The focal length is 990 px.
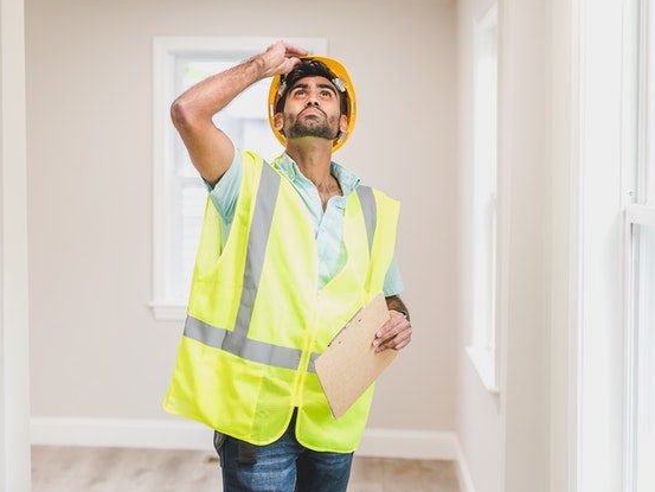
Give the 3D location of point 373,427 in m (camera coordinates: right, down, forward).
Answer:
(0.25, 0.99, 5.44)

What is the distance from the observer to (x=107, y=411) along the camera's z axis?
18.1ft

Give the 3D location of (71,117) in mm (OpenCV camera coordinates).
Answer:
(-1401, -701, 5417)

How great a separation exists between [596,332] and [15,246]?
1.53m

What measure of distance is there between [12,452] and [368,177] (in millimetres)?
3036

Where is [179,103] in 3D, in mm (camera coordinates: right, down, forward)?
(-300, -288, 2006)

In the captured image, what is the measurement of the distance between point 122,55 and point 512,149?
313cm

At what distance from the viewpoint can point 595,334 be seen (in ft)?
7.74

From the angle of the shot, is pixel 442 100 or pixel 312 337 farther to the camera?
pixel 442 100

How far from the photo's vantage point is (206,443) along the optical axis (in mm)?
5483

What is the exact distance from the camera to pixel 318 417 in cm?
217

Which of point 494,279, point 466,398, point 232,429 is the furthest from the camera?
point 466,398

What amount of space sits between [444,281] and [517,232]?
248 cm

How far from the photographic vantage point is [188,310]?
2164 millimetres

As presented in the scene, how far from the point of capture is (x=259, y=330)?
6.95ft

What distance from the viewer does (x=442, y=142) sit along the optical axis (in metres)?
5.31

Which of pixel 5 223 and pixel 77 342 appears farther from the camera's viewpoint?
pixel 77 342

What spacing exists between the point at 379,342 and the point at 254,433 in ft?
1.11

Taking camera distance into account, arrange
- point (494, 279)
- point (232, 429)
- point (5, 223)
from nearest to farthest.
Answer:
point (232, 429), point (5, 223), point (494, 279)

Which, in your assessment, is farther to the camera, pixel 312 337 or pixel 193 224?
pixel 193 224

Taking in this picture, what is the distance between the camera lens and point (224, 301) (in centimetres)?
214

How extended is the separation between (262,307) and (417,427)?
346 centimetres

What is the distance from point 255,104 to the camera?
5584mm
